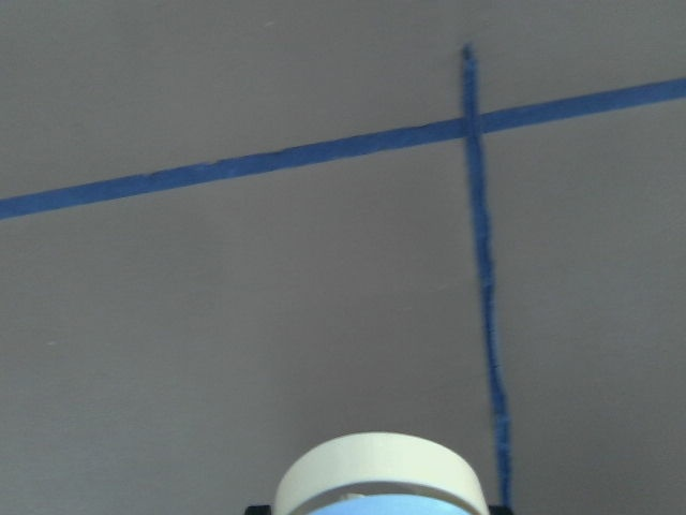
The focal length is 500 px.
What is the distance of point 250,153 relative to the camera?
255mm

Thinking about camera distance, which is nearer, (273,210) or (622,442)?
(273,210)

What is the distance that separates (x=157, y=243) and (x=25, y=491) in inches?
6.62

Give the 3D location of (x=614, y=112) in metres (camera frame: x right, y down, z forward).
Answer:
(0.140, -0.076, 0.256)

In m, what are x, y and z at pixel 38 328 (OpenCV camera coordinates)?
(-0.164, 0.037, 0.267)

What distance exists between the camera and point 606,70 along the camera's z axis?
0.253m

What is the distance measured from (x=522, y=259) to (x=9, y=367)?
0.286 m

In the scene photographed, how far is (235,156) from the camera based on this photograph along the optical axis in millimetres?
255

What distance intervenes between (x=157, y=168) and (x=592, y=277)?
0.238 m

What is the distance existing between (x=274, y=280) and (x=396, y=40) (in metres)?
0.137

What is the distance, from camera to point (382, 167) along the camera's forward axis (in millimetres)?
258

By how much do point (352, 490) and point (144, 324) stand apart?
0.185 m

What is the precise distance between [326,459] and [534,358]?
0.188m

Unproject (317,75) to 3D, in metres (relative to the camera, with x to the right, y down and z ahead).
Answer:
(-0.013, -0.092, 0.249)

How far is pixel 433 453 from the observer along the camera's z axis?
0.130 m

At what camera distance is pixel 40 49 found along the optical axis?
0.793ft

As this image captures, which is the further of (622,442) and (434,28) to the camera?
(622,442)

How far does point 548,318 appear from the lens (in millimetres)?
276

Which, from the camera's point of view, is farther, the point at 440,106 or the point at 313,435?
the point at 313,435

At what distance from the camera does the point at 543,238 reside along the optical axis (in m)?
0.268

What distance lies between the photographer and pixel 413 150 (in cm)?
25.7
